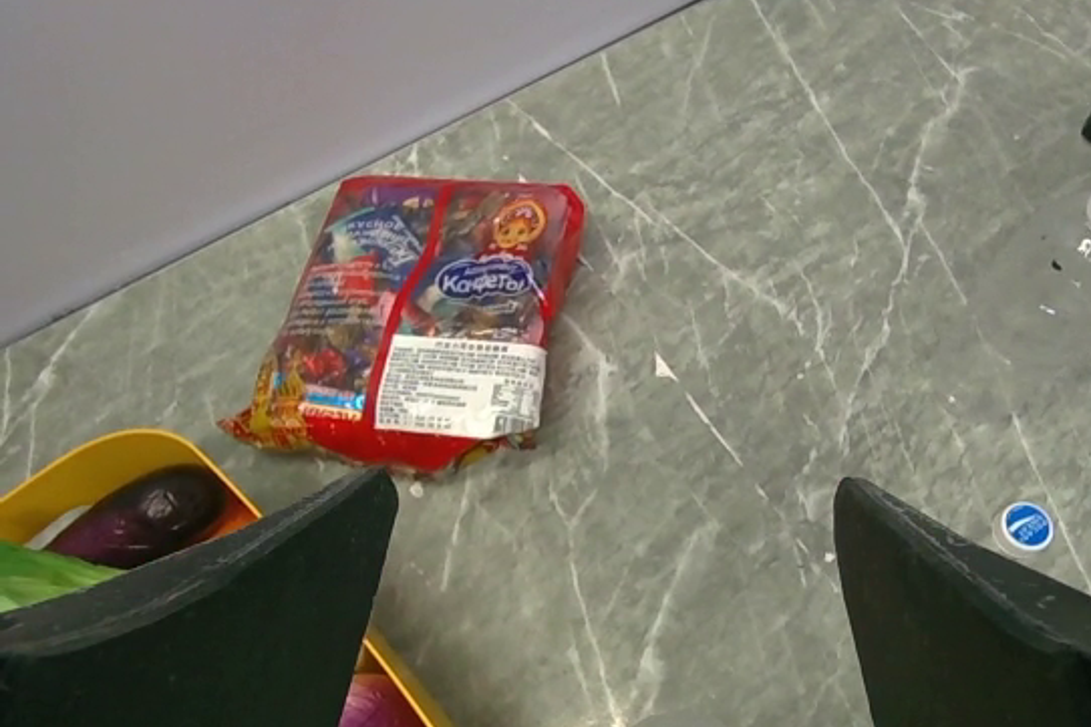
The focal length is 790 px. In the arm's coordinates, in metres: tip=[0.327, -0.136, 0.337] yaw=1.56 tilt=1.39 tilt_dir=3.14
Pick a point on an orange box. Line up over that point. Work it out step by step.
Orange box: at (105, 464)
Where the gripper would land: (668, 715)
Error right in the image ≈ -0.282 m
Error up in the image ≈ 0.103 m
Image right, in the arm's axes = (cos(yaw), sin(yaw)) = (cos(1.56), sin(1.56)) = (0.011, 1.000)
Image up, in the arm's axes = (-sin(yaw), cos(yaw)) = (-1.000, 0.011)
Move = error right × image right + error up × image up = -0.282 × (0.011, 1.000) + 0.103 × (-1.000, 0.011) = (-0.106, -0.281) m
New position = tip + move = (0.327, -0.136) + (-0.106, -0.281) = (0.221, -0.417) m
Distance to move = √((-0.106)² + (-0.281)²) = 0.300 m
Lined up already (within 0.02 m)? 0.300 ≥ 0.02, so no
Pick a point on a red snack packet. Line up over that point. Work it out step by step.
Red snack packet: at (405, 361)
Where the gripper would land: (668, 715)
Error right in the image ≈ -0.154 m
Error up in the image ≈ 0.189 m
Image right, in the arm's axes = (cos(yaw), sin(yaw)) = (cos(1.56), sin(1.56)) = (0.011, 1.000)
Image up, in the arm's axes = (-sin(yaw), cos(yaw)) = (-1.000, 0.011)
Move = error right × image right + error up × image up = -0.154 × (0.011, 1.000) + 0.189 × (-1.000, 0.011) = (-0.191, -0.152) m
New position = tip + move = (0.327, -0.136) + (-0.191, -0.152) = (0.136, -0.288) m
Distance to move = √((-0.191)² + (-0.152)²) = 0.244 m
Lined up already (within 0.02 m)? 0.244 ≥ 0.02, so no
